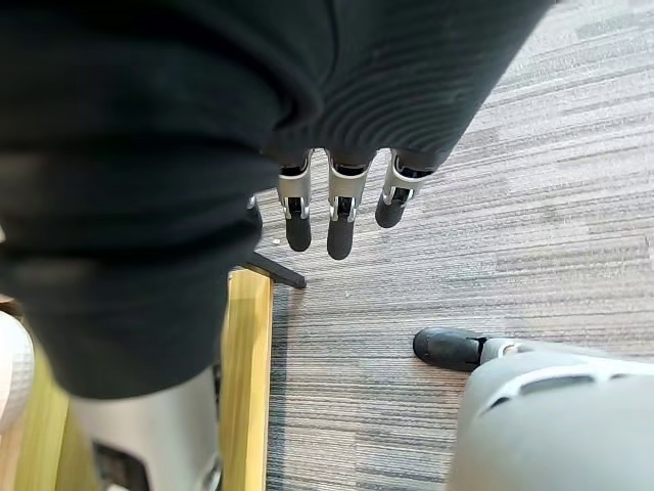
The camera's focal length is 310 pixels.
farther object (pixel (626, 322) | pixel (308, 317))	pixel (308, 317)
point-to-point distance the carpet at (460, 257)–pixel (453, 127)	19.4 inches
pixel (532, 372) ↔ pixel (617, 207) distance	18.5 inches
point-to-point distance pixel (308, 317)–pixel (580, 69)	25.6 inches
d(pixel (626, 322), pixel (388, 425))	14.6 inches
